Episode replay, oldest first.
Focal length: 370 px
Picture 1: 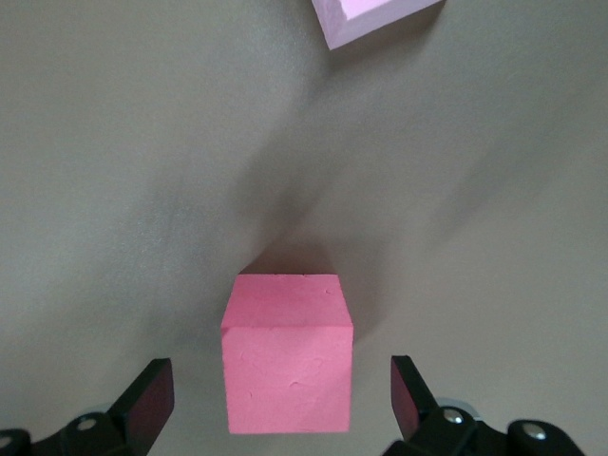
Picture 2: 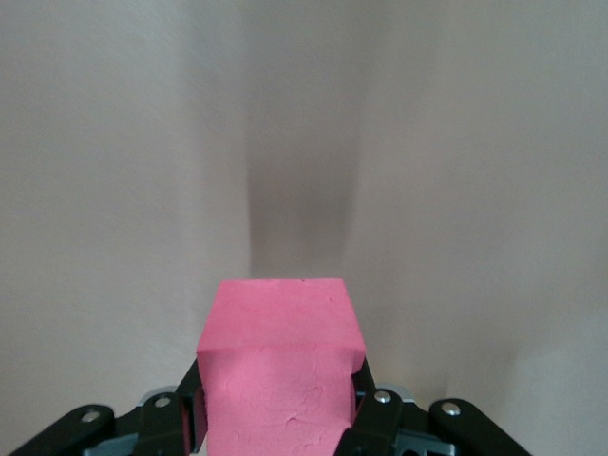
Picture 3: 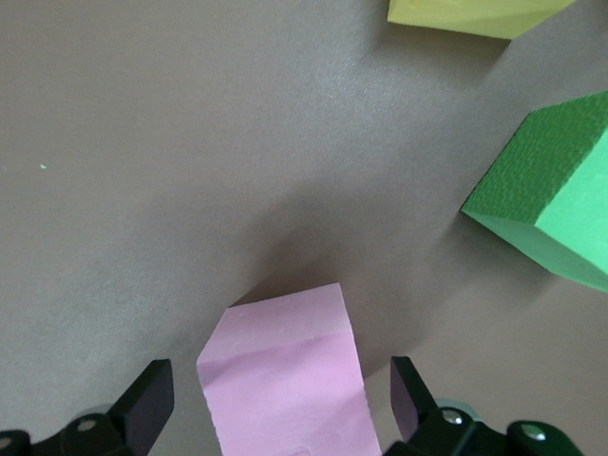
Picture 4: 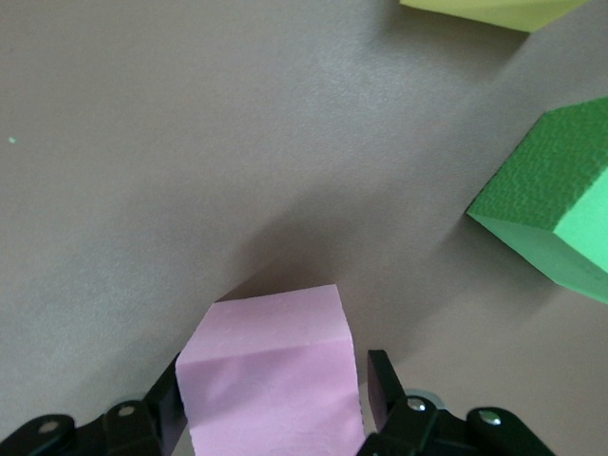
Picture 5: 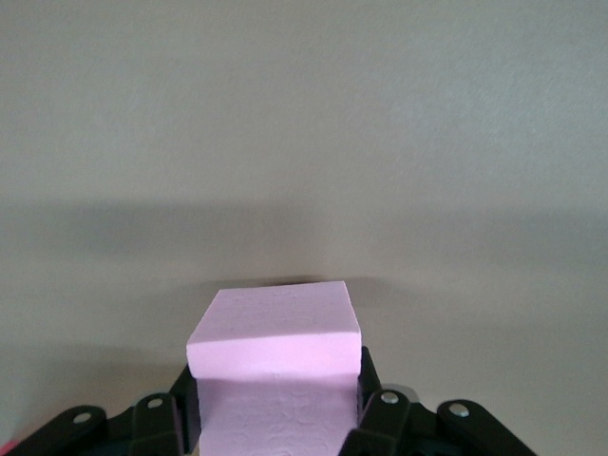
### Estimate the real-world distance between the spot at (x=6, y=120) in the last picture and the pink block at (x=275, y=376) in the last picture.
About 20.4 centimeters

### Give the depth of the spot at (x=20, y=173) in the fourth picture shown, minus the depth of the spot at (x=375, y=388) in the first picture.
-7.4 centimeters

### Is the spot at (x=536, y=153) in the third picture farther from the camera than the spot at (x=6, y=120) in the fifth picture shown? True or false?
False

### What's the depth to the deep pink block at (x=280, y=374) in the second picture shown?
About 13.0 centimeters

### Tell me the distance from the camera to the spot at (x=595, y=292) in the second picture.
About 29.9 centimeters

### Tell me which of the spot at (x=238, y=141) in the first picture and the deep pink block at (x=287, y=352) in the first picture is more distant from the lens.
The spot at (x=238, y=141) in the first picture

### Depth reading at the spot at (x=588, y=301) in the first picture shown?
About 22.8 centimeters

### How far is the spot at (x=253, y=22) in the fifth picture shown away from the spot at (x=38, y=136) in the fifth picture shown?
About 13.3 centimeters

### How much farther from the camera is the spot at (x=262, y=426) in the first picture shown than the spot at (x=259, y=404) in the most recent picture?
3.9 centimeters

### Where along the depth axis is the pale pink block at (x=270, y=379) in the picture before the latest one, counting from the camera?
About 12.1 centimeters

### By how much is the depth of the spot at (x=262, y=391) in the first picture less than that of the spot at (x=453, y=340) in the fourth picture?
2.8 centimeters

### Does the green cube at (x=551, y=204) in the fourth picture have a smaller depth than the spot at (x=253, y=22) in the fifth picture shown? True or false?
True

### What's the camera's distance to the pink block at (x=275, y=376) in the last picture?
About 12.4 centimeters

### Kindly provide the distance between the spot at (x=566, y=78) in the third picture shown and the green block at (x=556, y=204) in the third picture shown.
About 9.0 centimeters

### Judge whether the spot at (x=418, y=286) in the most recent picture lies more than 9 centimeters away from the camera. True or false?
True

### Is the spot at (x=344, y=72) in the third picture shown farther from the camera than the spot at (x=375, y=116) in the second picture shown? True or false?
False

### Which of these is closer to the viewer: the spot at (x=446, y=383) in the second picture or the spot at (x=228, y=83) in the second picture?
The spot at (x=228, y=83) in the second picture

